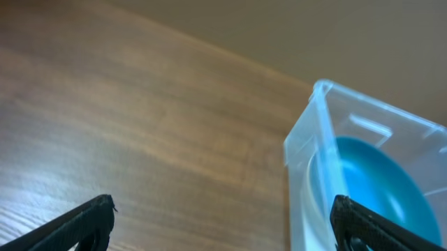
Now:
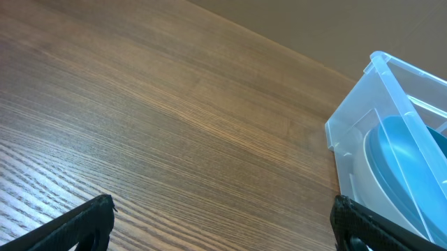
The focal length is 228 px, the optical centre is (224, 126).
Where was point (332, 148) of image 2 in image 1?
[286, 165]
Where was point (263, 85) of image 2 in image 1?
[227, 108]
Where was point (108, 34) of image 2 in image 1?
[78, 73]
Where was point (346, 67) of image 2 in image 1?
[310, 78]
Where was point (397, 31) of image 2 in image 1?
[351, 46]
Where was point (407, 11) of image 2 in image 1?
[357, 29]
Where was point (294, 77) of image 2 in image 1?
[258, 95]
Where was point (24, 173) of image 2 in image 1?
[8, 225]
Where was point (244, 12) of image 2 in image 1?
[211, 31]
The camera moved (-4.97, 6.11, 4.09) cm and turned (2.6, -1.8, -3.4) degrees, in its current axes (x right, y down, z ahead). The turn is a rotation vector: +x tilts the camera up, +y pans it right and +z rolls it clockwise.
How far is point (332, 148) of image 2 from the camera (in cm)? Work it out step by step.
Same point in image 1: (286, 165)
Lens distortion: small
Without the rotation = (286, 165) rotated by (-2.6, 1.8, 3.4) degrees = (292, 180)
Disparity in x = 292 − 332 = -40 px
Pixels from centre = 292 − 224 = 68 px
Depth = (focal length × move right − pixels from centre × move ahead) ÷ disparity = (228 × (-4.97) − 68 × 4.09) ÷ (-40) = (-1133.16 − 278.12) ÷ (-40) = -1411.28 ÷ (-40) = 35.3 cm
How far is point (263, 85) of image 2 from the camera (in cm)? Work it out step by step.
Same point in image 1: (227, 108)
Lens distortion: small
Without the rotation = (227, 108) rotated by (-2.6, 1.8, 3.4) degrees = (235, 119)
Disparity in y = 119 − 85 = 34 px
Pixels from centre = 119 − 126 = -7 px
Depth = (focal length × move down − pixels from centre × move ahead) ÷ disparity = (228 × 6.11 − (-7) × 4.09) ÷ 34 = (1393.08 − (-28.63)) ÷ 34 = 1421.71 ÷ 34 = 41.8 cm
